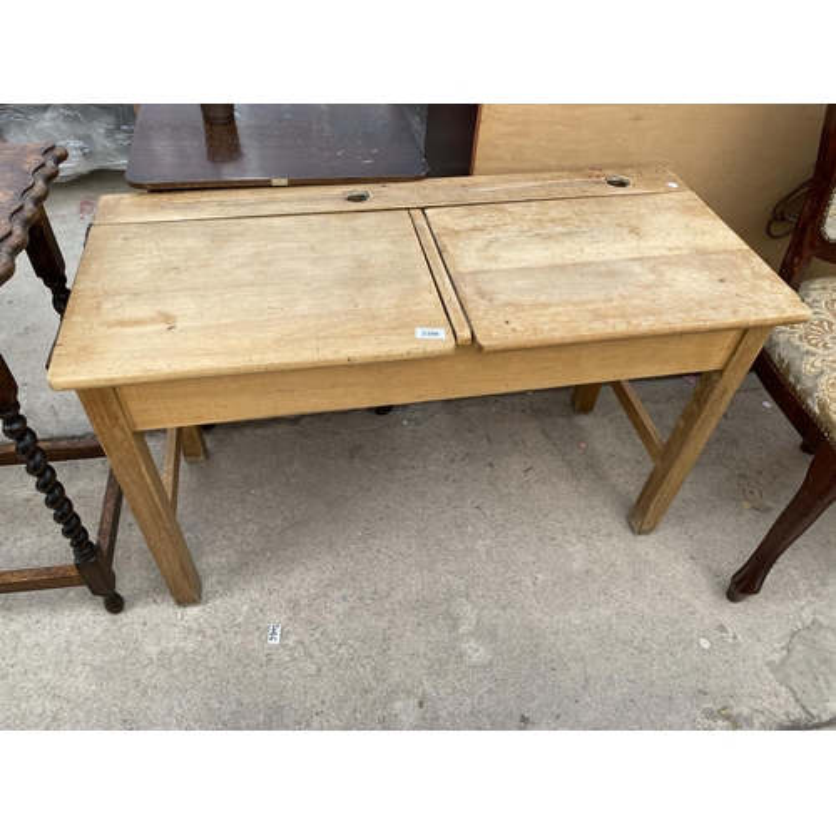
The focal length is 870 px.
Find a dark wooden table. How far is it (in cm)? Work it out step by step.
Position in the image: (273, 147)
Endpoints: (132, 151), (417, 144)
Apparent span = √((417 - 132)² + (151 - 144)²) = 285 px
Physical span ≈ 49.0 cm
Depth = focal length × physical span / apparent span = 870 × 49.0 / 285 = 149.6 cm
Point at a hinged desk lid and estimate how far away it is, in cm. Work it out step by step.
Position in the image: (602, 271)
Endpoints: (445, 261), (796, 298)
Apparent span = √((796 - 445)² + (298 - 261)²) = 353 px
Physical span ≈ 52.7 cm
Depth = focal length × physical span / apparent span = 870 × 52.7 / 353 = 129.9 cm
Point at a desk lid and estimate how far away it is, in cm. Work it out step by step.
Position in the image: (246, 298)
Endpoints: (66, 315), (433, 285)
Apparent span = √((433 - 66)² + (315 - 285)²) = 368 px
Physical span ≈ 50.8 cm
Depth = focal length × physical span / apparent span = 870 × 50.8 / 368 = 120.1 cm
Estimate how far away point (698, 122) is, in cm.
158.9
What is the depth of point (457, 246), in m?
1.315
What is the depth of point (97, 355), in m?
1.102
